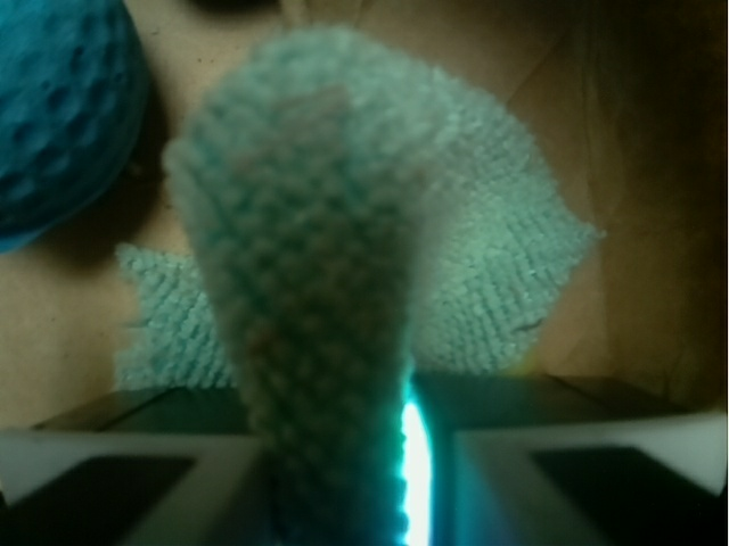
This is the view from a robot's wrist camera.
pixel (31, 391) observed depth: 6 cm
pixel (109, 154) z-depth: 5 cm
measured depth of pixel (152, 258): 6 cm
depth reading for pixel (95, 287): 7 cm
